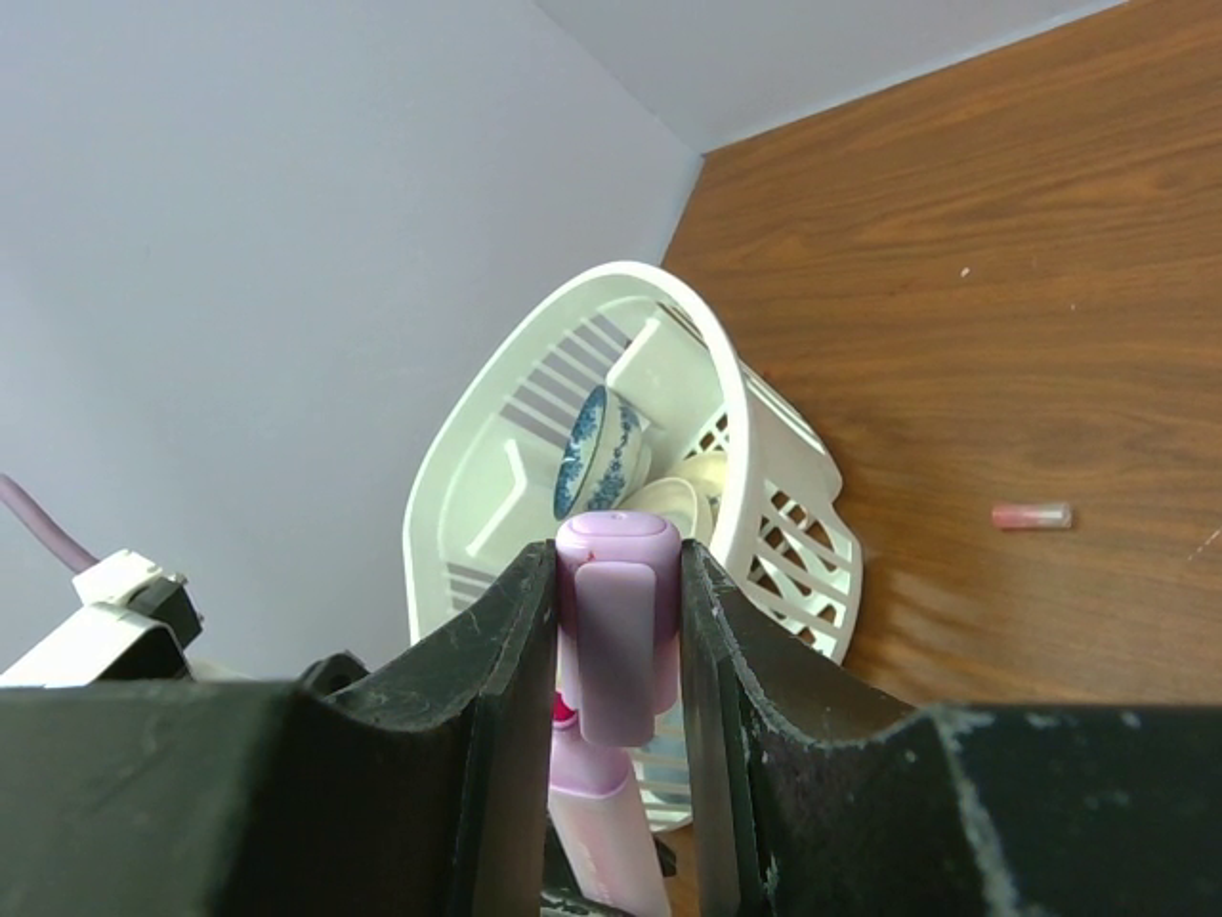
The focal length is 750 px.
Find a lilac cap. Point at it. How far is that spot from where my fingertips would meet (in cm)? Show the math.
Where the fingertips would meet: pixel (619, 561), depth: about 14.9 cm
Lilac cap: pixel (617, 568), depth: about 13.2 cm
Forward = object depth - fingertip depth = 13.2 - 14.9 = -1.7 cm
Right of the fingertips: about 0.0 cm
Down from the fingertips: about -0.1 cm
Straight-line distance = sqrt(forward^2 + right^2 + down^2) = sqrt((-1.7)^2 + 0.0^2 + (-0.1)^2) = 1.7 cm
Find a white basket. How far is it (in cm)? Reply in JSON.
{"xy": [625, 325], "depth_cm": 62.2}
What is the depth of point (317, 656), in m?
0.72
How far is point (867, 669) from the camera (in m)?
0.45
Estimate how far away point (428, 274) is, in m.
0.73
